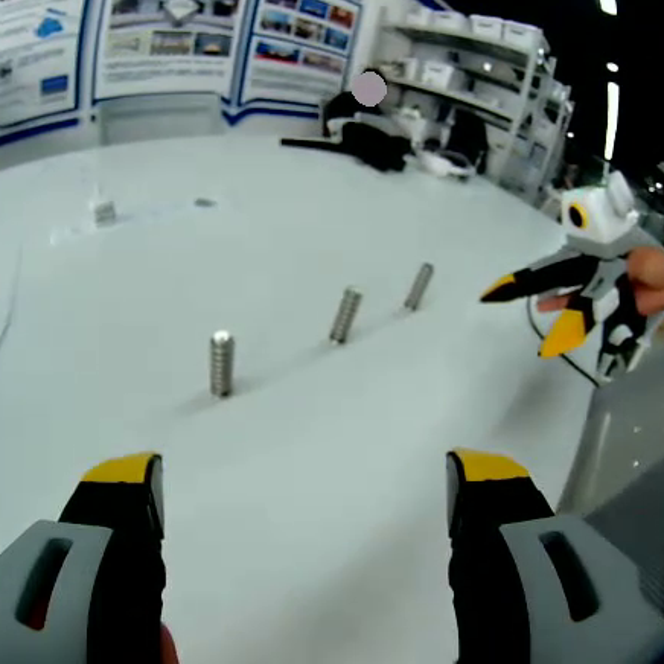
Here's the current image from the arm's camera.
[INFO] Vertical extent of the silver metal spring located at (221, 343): 5.8 cm
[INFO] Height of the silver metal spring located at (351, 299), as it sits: 5.3 cm
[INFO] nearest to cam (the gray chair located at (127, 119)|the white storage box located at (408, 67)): The gray chair
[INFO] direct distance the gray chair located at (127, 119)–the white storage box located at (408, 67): 252.0 cm
